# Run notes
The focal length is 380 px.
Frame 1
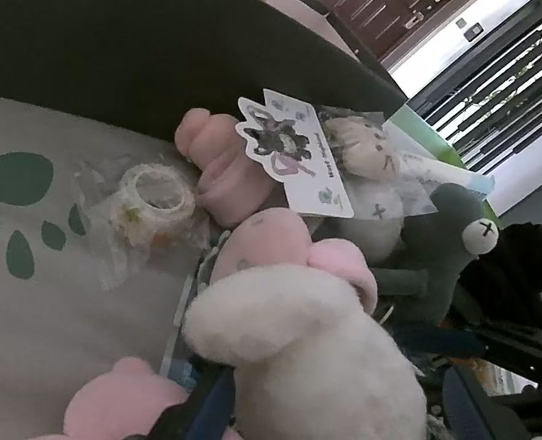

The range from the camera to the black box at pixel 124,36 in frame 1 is 18cm.
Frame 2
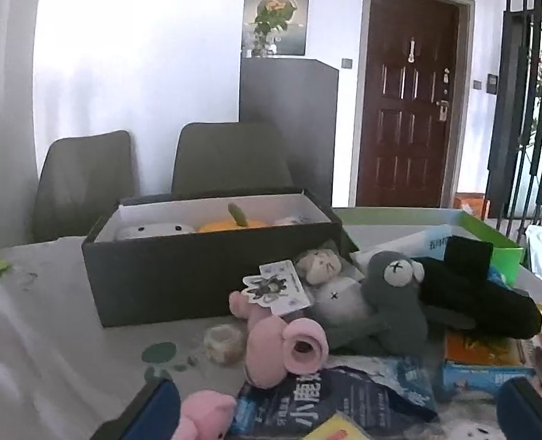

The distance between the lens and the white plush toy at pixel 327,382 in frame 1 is 12cm.
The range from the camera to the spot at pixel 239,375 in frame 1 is 12cm.
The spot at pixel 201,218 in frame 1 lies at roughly 21cm from the camera.
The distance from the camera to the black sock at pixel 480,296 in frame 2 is 33cm.
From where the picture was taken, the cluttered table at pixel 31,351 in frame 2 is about 39cm away.
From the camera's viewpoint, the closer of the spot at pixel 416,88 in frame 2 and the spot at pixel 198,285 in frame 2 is the spot at pixel 198,285 in frame 2.
